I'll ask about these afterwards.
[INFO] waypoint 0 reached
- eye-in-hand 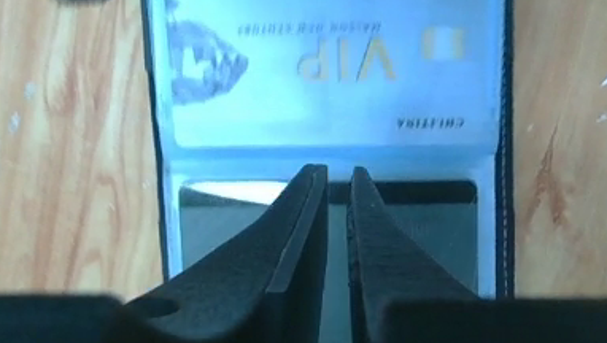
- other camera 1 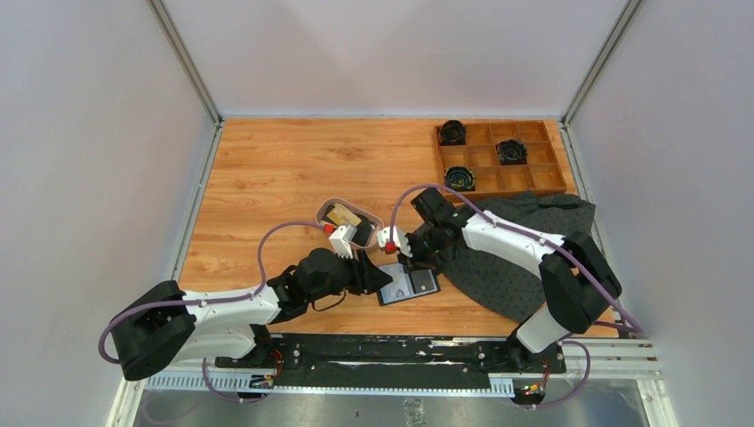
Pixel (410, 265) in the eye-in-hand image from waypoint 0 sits 9 cm from the camera.
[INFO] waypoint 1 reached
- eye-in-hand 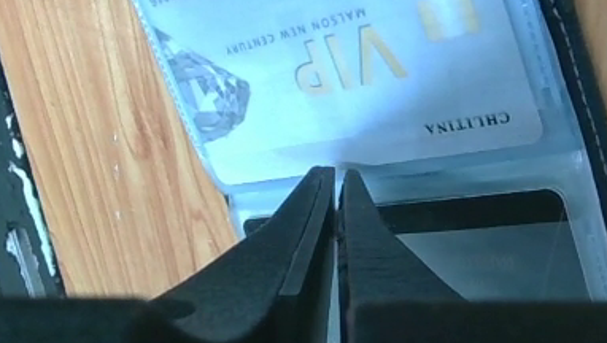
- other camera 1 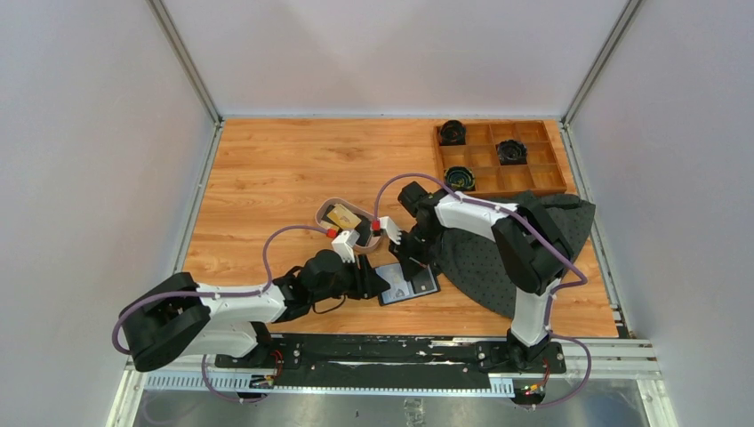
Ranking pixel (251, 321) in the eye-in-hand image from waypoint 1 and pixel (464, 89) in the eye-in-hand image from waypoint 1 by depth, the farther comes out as pixel (464, 89) in the eye-in-hand image from waypoint 1.
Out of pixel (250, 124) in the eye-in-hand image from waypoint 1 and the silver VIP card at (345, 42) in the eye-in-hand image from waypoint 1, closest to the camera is the silver VIP card at (345, 42) in the eye-in-hand image from waypoint 1.
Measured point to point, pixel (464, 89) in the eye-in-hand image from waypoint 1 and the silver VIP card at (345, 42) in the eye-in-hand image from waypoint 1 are 3 cm apart.
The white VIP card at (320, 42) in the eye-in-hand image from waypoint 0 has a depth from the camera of 18 cm.
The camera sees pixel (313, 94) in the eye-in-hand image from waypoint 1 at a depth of 15 cm.
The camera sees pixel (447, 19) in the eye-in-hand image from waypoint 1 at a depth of 12 cm.
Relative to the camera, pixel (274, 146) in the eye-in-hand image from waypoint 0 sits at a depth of 19 cm.
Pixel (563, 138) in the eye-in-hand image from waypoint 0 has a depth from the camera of 19 cm.
